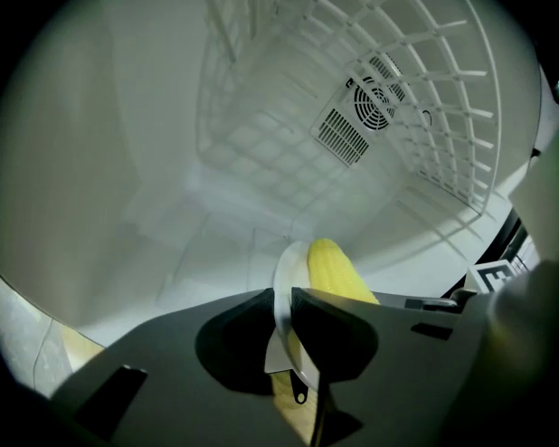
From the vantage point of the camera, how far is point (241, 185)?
0.20 m

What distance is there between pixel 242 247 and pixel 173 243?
74mm

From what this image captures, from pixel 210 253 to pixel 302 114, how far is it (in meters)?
0.20

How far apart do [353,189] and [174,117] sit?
26.9 cm

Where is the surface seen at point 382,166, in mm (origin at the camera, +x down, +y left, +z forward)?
(-106, -189, 205)

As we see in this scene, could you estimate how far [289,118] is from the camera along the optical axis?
15.4cm

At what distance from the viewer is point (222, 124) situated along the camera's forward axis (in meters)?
0.15

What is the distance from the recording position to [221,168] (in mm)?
179

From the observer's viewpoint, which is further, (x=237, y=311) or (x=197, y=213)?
(x=197, y=213)

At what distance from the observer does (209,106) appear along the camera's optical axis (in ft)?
0.39

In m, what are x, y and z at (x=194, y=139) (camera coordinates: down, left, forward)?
(-0.102, 0.104, 0.135)

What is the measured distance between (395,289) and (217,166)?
355 millimetres

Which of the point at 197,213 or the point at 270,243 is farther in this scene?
the point at 270,243

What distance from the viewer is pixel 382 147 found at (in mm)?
185

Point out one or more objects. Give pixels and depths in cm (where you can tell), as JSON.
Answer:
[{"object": "fan vent", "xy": [372, 109], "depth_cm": 13.7}, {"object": "small white plate", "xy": [283, 287]}, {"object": "yellow corn cob", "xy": [339, 268]}, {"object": "white wire shelf", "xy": [426, 109]}]

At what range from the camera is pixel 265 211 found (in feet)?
0.75

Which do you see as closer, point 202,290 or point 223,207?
point 202,290

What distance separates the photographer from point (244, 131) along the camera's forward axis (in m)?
0.16
